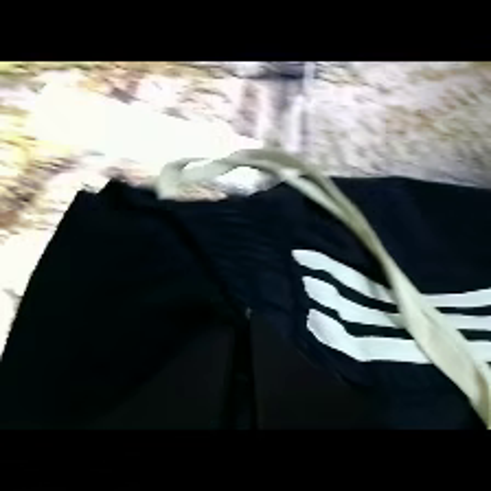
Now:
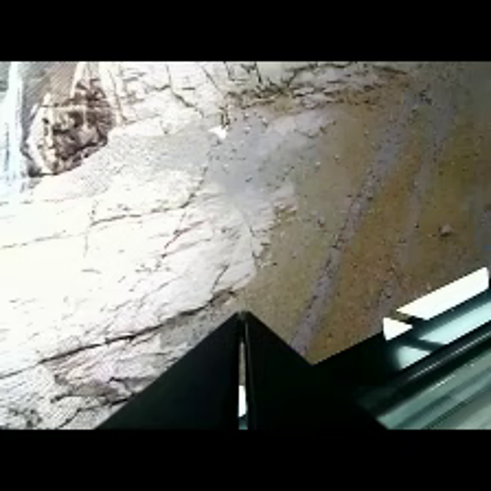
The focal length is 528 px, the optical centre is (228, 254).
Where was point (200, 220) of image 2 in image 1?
out of view
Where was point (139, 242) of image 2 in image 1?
out of view
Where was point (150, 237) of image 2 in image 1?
out of view
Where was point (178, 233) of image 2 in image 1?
out of view
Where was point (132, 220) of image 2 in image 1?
out of view
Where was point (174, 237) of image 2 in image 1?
out of view
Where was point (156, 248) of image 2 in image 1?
out of view
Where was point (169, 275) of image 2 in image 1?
out of view
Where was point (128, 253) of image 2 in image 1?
out of view
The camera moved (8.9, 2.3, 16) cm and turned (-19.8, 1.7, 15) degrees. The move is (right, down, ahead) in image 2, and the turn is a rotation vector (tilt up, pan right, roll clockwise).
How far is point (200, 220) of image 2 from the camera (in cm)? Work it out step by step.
In image 1: out of view, so can't triangulate
Depth by eye ≈ 16.9 cm
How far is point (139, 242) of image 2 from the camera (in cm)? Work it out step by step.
In image 1: out of view, so can't triangulate
Depth by eye ≈ 16.0 cm
